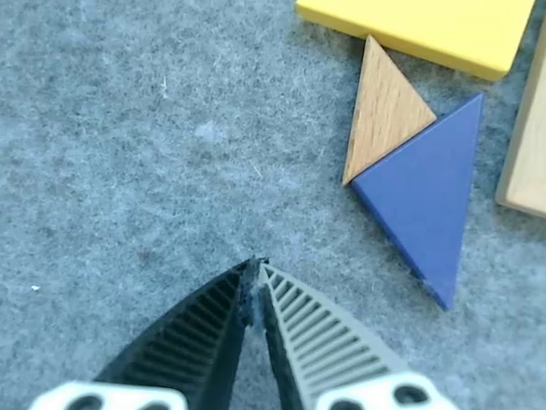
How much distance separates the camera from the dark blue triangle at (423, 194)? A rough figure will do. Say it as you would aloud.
twelve centimetres
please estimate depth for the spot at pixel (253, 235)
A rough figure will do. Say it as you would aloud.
thirteen centimetres
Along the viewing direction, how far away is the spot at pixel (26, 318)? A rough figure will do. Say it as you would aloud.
fourteen centimetres
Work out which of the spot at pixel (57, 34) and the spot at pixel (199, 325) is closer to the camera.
the spot at pixel (199, 325)
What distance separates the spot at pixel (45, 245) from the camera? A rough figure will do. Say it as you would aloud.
fourteen centimetres
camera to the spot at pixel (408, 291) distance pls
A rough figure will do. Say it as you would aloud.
thirteen centimetres
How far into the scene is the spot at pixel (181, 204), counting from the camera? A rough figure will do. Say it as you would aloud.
fourteen centimetres
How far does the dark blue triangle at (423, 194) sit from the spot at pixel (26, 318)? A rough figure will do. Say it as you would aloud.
thirteen centimetres
